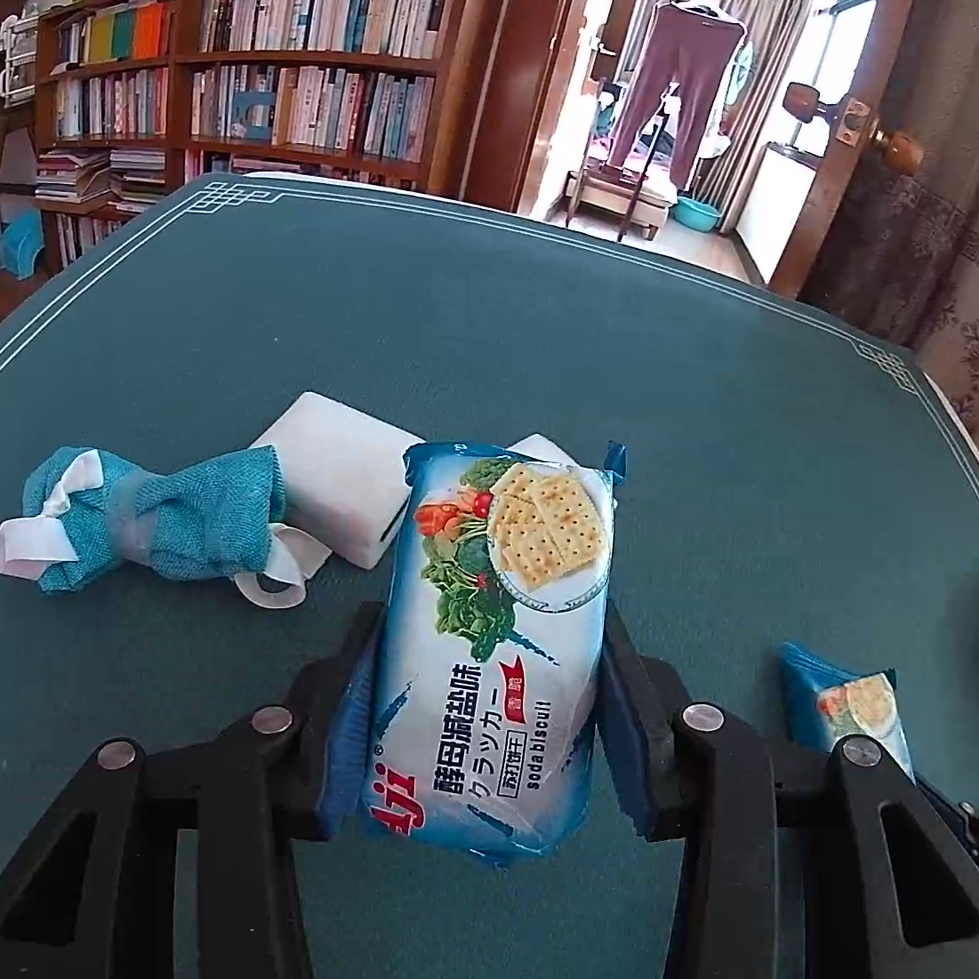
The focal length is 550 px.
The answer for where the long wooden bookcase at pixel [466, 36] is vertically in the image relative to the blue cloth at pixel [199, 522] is up.
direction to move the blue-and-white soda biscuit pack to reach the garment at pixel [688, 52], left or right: right
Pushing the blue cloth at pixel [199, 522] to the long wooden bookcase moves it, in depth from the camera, farther
